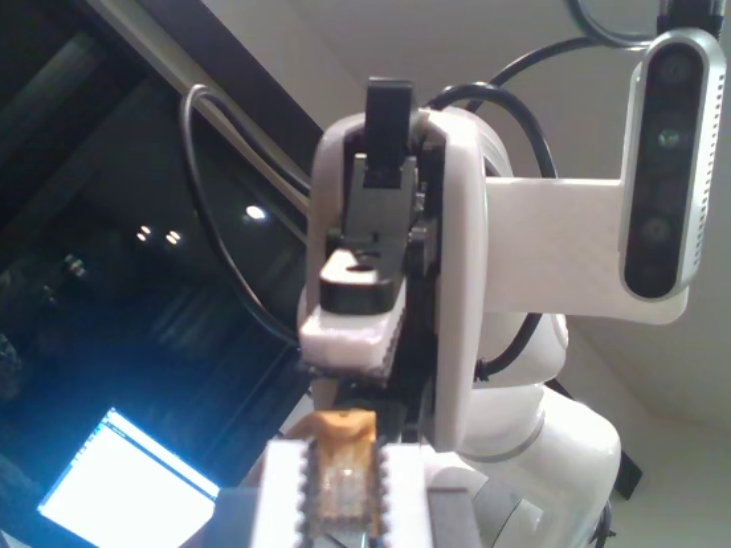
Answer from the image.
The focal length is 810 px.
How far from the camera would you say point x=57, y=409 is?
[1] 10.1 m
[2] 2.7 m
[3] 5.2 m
2

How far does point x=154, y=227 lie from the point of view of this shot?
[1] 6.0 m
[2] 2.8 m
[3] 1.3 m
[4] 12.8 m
2

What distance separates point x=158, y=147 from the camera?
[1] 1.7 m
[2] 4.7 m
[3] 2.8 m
3

